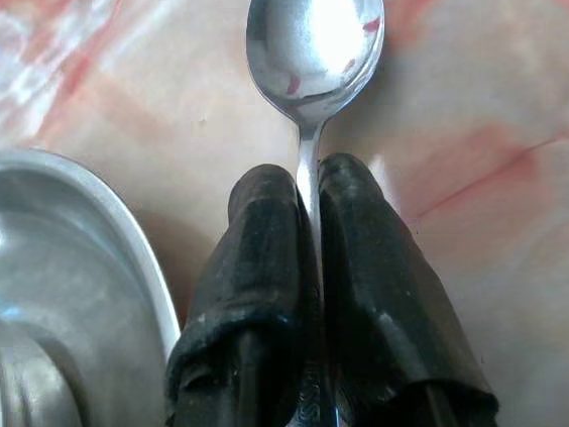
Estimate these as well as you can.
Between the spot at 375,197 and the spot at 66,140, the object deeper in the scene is the spot at 66,140.
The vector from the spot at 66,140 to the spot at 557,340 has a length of 195 millimetres.
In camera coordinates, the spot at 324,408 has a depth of 69 millimetres.
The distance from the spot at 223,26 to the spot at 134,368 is 135 millimetres.
